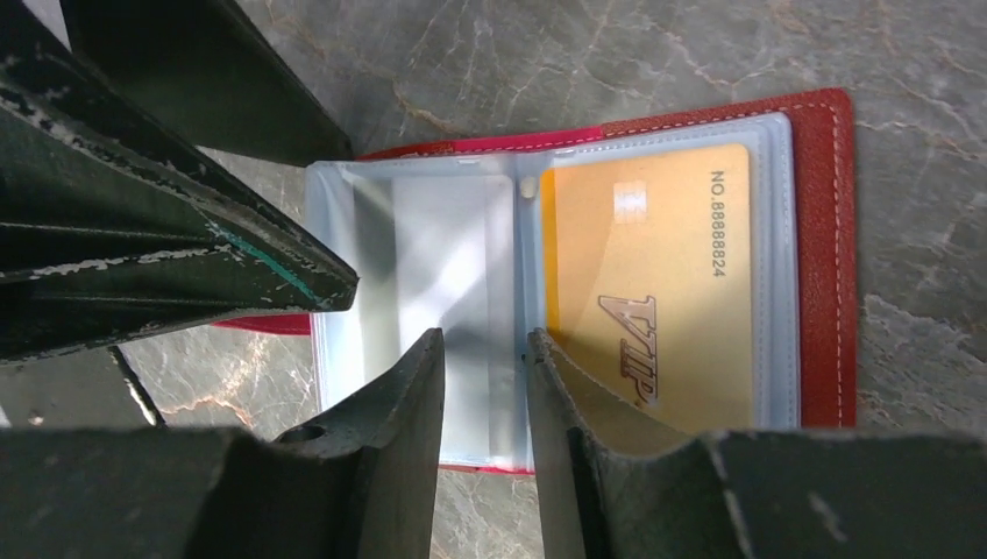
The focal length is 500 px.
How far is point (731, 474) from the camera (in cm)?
3.2
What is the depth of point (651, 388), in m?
0.130
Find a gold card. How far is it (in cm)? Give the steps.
Position in the image: (646, 216)
Edge pixels: (546, 295), (749, 287)
Size in pixels = √((749 - 546)² + (295 - 287)²) = 203 px
Real size ≈ 5.2 cm
Distance = focal length × real size / size in pixels = 500 × 5.2 / 203 = 12.8 cm
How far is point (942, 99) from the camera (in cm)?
10.9
